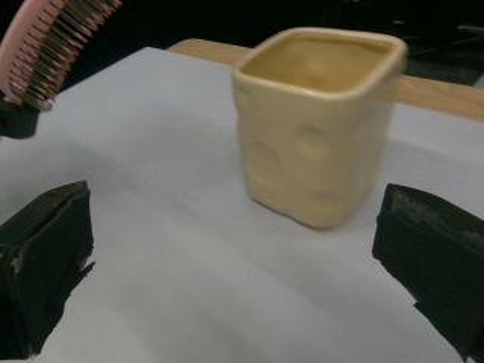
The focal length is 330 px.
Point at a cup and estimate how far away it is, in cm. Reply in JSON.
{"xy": [313, 126], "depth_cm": 17.5}
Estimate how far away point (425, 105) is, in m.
0.35
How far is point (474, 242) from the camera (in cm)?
6.3
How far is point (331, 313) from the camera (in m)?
0.19
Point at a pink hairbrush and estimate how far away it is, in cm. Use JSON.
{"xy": [41, 52], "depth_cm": 17.8}
